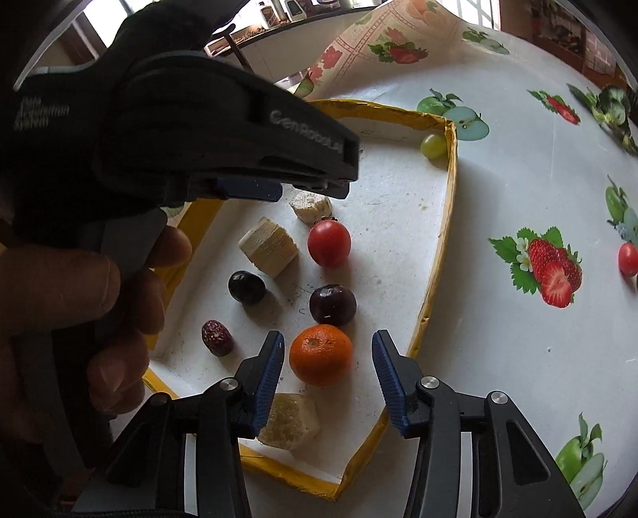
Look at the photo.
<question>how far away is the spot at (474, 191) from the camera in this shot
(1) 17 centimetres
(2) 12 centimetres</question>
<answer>1</answer>
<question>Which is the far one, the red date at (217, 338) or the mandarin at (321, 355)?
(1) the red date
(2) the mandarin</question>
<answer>1</answer>
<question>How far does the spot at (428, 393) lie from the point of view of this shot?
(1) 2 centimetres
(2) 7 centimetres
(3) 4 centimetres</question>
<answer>2</answer>
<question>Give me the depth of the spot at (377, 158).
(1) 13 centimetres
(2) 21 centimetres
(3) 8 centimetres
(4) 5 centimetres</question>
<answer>2</answer>
